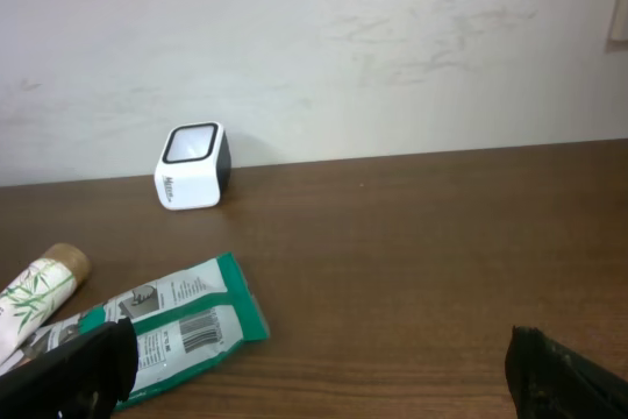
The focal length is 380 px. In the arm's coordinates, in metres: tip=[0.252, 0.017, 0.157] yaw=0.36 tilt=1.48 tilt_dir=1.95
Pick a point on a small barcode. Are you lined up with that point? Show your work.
Small barcode: at (200, 325)
Where the gripper would land if lowered straight down: below the image
Offset right in the image ≈ -0.116 m
Offset up in the image ≈ 0.160 m
Image right, in the arm's axes = (cos(yaw), sin(yaw)) = (cos(0.36), sin(0.36)) = (0.936, 0.352)
Image up, in the arm's axes = (-sin(yaw), cos(yaw)) = (-0.352, 0.936)
Move = offset right × image right + offset up × image up = -0.116 × (0.936, 0.352) + 0.160 × (-0.352, 0.936) = (-0.165, 0.109) m
Target = tip + move = (0.252, 0.017) + (-0.165, 0.109) = (0.087, 0.126) m
Length of the move = √((-0.165)² + 0.109²) = 0.198 m
Lined up (within 0.02 m)? 0.198 ≥ 0.02, so no
